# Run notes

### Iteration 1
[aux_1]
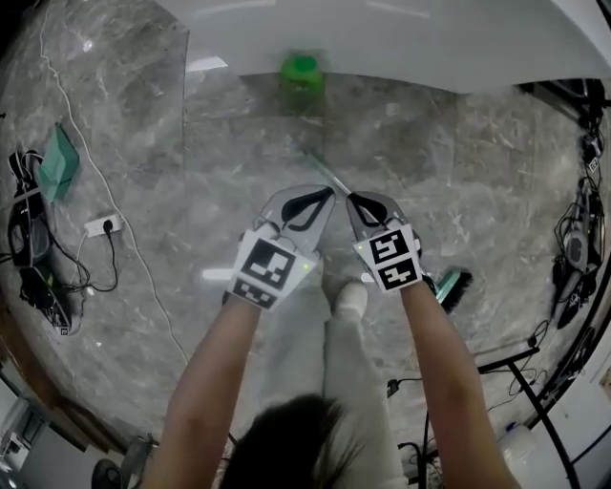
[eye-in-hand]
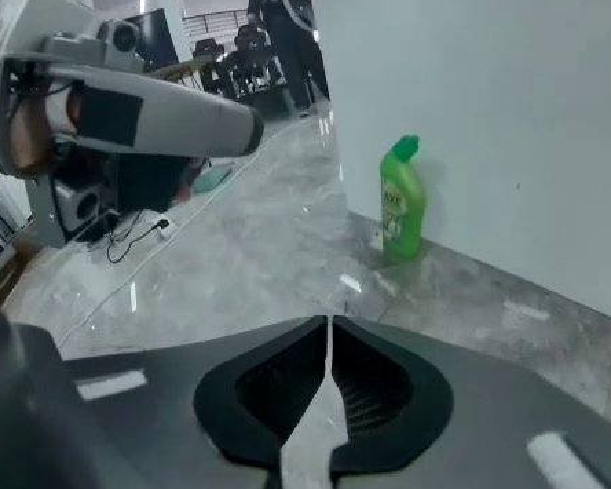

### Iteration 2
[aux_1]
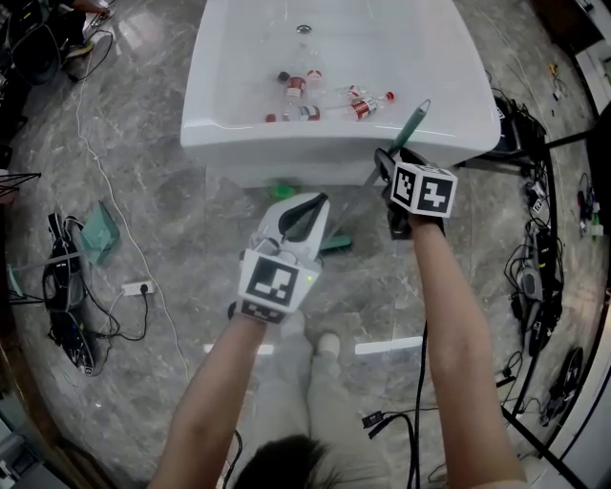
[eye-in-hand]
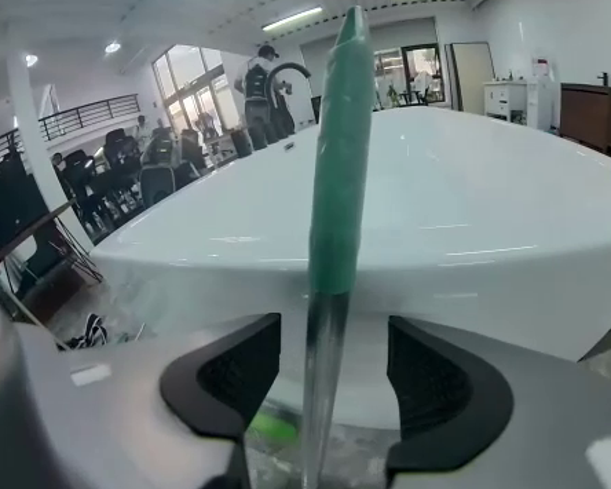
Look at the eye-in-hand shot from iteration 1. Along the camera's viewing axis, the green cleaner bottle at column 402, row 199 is 10.6in out.
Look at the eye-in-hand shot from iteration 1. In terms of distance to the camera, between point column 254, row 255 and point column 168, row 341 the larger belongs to point column 254, row 255.
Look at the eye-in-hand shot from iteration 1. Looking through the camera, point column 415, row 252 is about 13.3in away.
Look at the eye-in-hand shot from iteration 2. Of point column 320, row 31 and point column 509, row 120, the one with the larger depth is point column 320, row 31.
